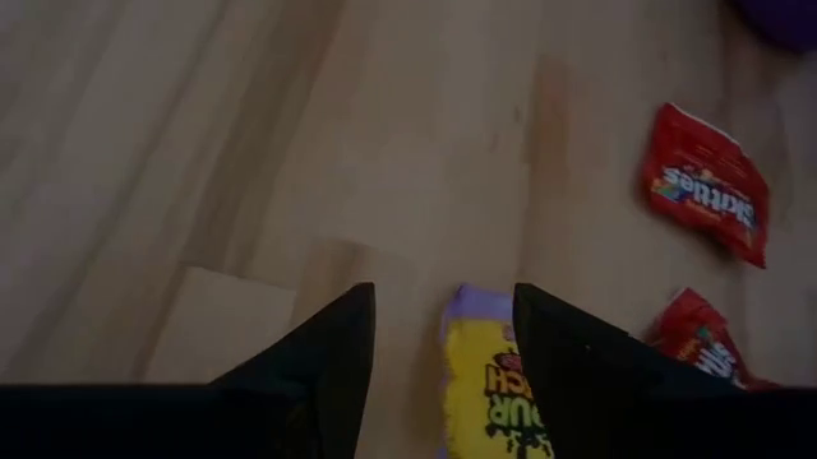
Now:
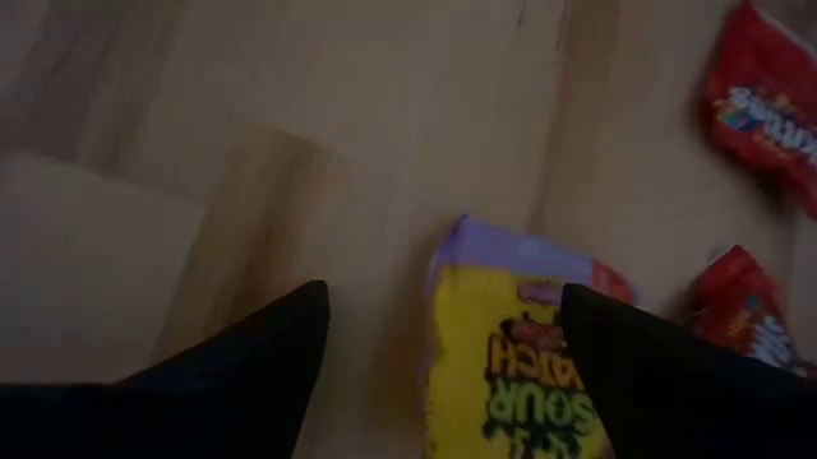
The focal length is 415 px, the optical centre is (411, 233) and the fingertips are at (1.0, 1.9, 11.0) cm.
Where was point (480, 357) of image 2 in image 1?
[480, 380]
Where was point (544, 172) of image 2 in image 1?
[522, 247]
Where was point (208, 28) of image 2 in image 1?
[295, 179]
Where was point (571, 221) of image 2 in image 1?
[546, 280]
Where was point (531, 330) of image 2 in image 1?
[516, 361]
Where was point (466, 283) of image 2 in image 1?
[467, 330]
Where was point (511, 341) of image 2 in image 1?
[502, 369]
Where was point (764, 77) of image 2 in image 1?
[689, 158]
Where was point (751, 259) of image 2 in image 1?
[701, 298]
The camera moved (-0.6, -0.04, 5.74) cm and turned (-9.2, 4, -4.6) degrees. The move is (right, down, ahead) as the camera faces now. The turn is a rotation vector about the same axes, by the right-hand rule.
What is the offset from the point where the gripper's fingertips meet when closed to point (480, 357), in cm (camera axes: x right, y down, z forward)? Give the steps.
Match in image 1: (480, 380)
Lens distortion: small
Without the rotation = (480, 380) rotated by (9.2, -4, 4.6) degrees = (439, 311)
Shift in y = 311 - 357 = -46 px
Pixels from centre = 311 - 233 = 78 px
Depth = (focal length * move down - pixels from centre * move ahead) / shift = (415 * (-0.04) - 78 * 5.74) / (-46) = (-16.6 - 447.72) / (-46) = -464.32 / (-46) = 10.1 cm
Right of the camera = (x - centre x) * depth / focal length = (480 - 411) * 10.1 / 415 = 1.7 cm
Down from the camera = (y - centre y) * depth / focal length = (357 - 233) * 10.1 / 415 = 3.0 cm
From the fingertips = (right, down, depth) - fingertips = (1.7, 3.0, 10.1) - (1.0, 1.9, 11.0) = (0.7, 1.1, -0.9) cm
Between the fingers? yes
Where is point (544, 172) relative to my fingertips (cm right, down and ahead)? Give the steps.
Match in image 1: (522, 247)
Lens distortion: small
Without the rotation = (522, 247) rotated by (9.2, -4, 4.6) degrees = (493, 188)
Shift in x = 493 - 544 = -51 px
Pixels from centre = 493 - 411 = 82 px
Depth = (focal length * move right - pixels from centre * move ahead) / shift = (415 * (-0.6) - 82 * 5.74) / (-51) = (-249 - 470.68) / (-51) = -719.68 / (-51) = 14.1 cm
Right of the camera = (x - centre x) * depth / focal length = (544 - 411) * 14.1 / 415 = 4.5 cm
Down from the camera = (y - centre y) * depth / focal length = (172 - 233) * 14.1 / 415 = -2.1 cm
From the fingertips = (right, down, depth) - fingertips = (4.5, -2.1, 14.1) - (1.0, 1.9, 11.0) = (3.5, -4.0, 3.1) cm
Between the fingers? no
